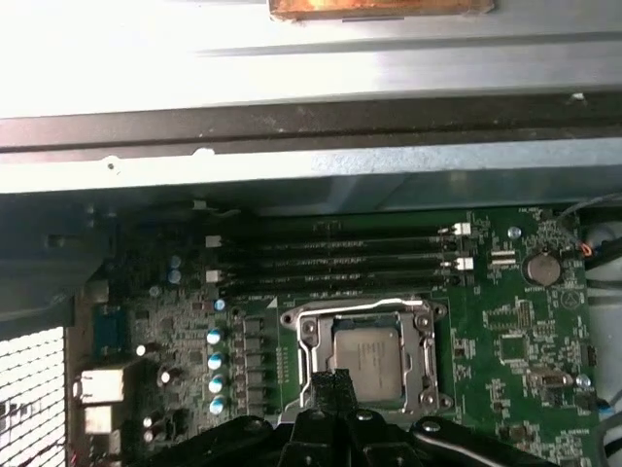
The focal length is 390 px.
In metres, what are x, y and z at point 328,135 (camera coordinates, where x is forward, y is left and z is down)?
(0.095, -0.005, -0.025)

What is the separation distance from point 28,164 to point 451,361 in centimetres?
23.4

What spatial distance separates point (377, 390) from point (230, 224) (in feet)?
0.44

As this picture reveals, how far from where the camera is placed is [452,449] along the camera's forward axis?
3.89 inches

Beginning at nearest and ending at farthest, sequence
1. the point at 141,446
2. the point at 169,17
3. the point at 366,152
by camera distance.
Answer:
the point at 366,152, the point at 141,446, the point at 169,17

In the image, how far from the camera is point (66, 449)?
19.8cm

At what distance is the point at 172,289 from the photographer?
24.0cm

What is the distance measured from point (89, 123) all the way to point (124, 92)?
206 mm

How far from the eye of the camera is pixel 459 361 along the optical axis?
0.24 metres

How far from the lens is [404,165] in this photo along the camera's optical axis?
9.4 cm

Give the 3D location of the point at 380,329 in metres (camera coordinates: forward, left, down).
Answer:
(0.231, -0.043, 0.055)

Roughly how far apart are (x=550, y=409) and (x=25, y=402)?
287 millimetres

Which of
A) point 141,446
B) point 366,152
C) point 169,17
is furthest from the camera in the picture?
point 169,17

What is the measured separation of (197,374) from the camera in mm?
236

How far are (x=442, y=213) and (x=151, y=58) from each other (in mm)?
228

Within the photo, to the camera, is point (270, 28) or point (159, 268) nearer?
point (159, 268)

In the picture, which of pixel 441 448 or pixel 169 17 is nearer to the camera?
pixel 441 448

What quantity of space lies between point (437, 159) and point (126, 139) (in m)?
0.08

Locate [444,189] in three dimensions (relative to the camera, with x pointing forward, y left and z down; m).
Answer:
(0.182, -0.064, -0.023)

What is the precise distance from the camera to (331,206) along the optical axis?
225 mm

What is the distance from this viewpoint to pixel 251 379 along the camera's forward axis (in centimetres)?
23.0

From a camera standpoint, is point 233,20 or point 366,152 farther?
point 233,20

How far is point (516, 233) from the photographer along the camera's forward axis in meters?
0.24
